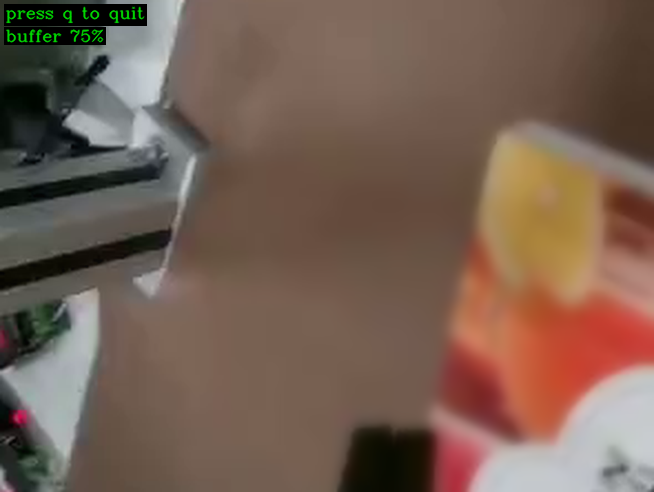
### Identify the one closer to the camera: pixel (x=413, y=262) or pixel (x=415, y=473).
Pixel (x=415, y=473).

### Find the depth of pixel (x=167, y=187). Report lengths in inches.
14.0 inches.

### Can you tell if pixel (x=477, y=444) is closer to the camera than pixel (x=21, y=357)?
Yes.

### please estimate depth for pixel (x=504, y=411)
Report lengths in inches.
7.7 inches.

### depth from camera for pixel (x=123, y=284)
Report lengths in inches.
15.8 inches.

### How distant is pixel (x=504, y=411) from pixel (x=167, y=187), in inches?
7.9 inches.

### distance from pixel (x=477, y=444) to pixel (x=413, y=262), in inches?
3.5 inches.

